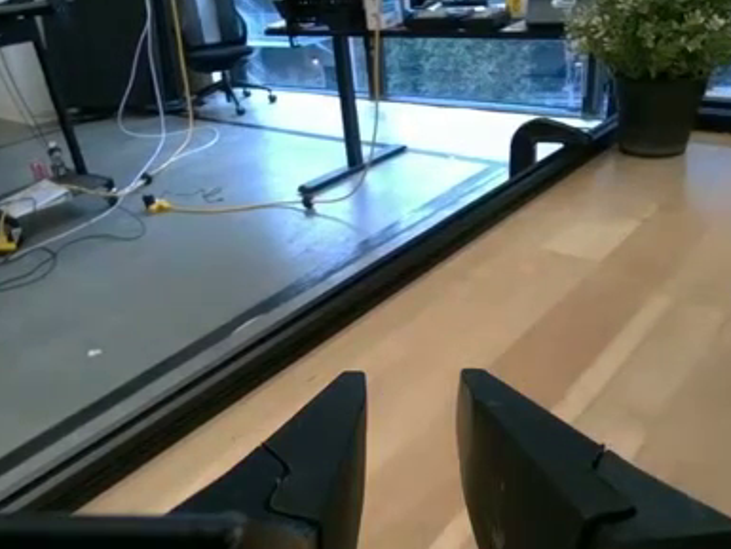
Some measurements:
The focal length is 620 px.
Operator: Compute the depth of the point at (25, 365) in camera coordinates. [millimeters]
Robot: 1833
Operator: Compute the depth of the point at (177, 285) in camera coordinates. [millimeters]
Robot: 2197
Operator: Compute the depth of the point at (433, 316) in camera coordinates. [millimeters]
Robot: 394
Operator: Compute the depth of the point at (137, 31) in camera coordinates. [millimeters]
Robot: 3713
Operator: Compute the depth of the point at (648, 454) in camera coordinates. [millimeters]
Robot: 276
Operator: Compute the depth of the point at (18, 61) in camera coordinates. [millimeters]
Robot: 3520
